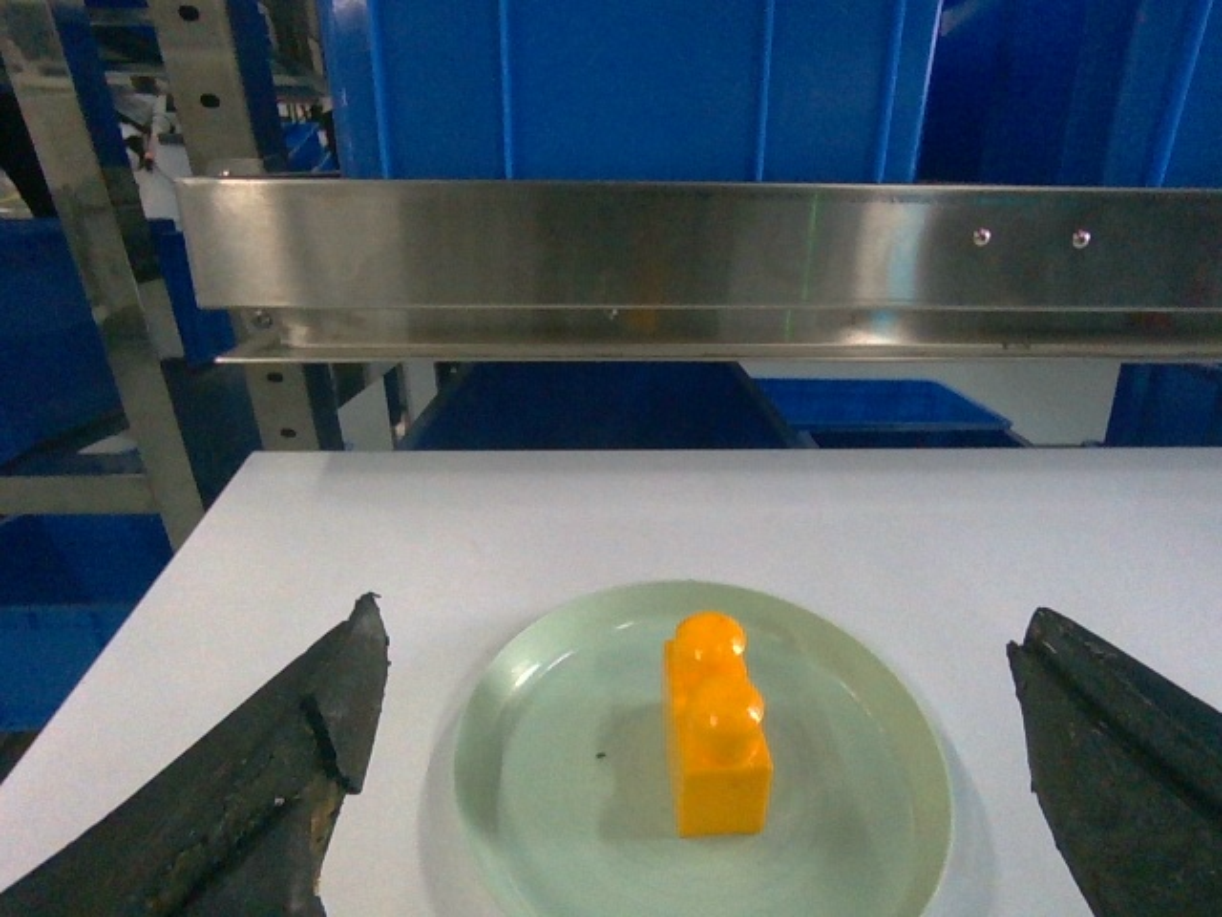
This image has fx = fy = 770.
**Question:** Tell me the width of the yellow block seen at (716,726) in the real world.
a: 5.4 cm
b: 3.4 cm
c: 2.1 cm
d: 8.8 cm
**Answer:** b

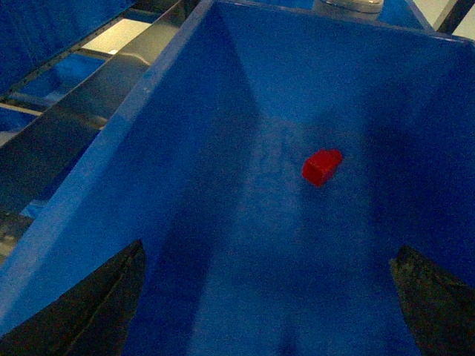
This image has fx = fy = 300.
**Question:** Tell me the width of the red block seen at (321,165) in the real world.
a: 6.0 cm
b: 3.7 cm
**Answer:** a

